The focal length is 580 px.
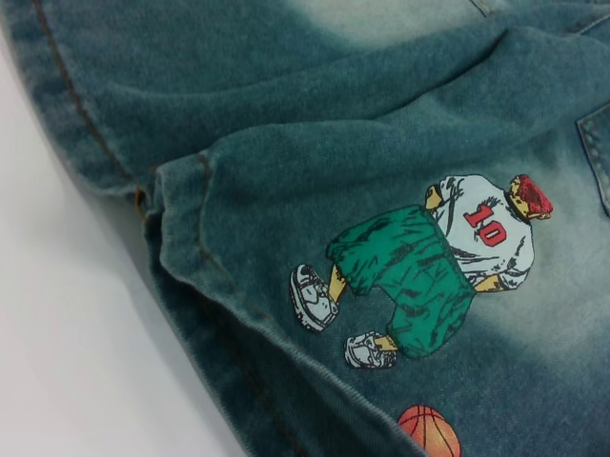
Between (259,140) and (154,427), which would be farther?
(259,140)

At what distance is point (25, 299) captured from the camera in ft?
0.566

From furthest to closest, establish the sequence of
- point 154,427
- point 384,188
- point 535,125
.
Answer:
point 535,125 > point 384,188 > point 154,427

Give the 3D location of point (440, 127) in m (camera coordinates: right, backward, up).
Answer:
(0.063, -0.256, 0.046)

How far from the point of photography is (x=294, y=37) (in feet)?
0.875

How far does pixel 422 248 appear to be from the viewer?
244 mm

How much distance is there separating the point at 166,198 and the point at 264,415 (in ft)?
0.249

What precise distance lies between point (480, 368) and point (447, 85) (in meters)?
0.137

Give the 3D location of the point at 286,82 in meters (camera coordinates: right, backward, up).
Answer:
(-0.005, -0.237, 0.061)

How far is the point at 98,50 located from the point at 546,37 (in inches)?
8.99

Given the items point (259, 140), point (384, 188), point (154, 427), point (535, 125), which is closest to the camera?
point (154, 427)

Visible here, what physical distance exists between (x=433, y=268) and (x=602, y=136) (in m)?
0.176

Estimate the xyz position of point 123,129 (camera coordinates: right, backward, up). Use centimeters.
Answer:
(-6.2, -20.7, 3.6)

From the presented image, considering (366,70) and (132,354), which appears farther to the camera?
(366,70)

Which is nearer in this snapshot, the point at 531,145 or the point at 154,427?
the point at 154,427

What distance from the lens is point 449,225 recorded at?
257 mm

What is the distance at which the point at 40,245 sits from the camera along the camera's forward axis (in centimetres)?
18.1

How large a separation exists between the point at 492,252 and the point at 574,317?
0.166 feet

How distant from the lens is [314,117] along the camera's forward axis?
0.243 m

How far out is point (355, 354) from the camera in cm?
20.8

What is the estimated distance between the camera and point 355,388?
20.3 cm

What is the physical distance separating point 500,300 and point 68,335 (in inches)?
6.91

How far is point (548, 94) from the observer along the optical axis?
29.7 centimetres
